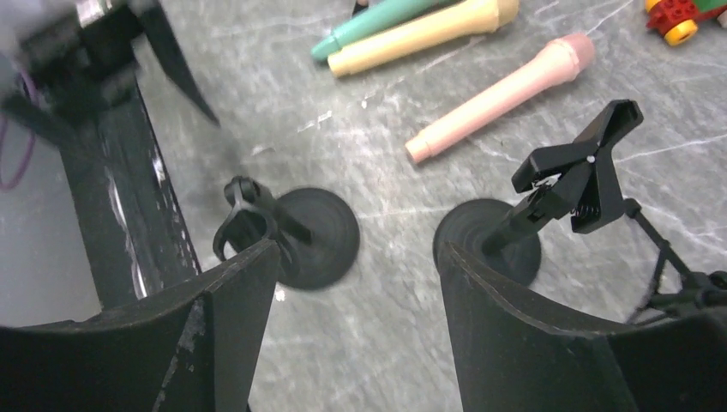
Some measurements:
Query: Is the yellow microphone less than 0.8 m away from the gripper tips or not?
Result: Yes
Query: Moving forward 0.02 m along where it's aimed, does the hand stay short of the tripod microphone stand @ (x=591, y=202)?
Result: Yes
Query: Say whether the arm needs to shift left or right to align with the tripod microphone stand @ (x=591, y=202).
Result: Right
